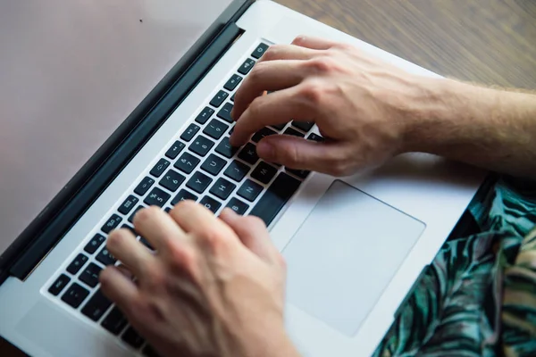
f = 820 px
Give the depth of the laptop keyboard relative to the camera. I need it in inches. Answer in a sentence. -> The camera sees the laptop keyboard at a depth of 26.1in.
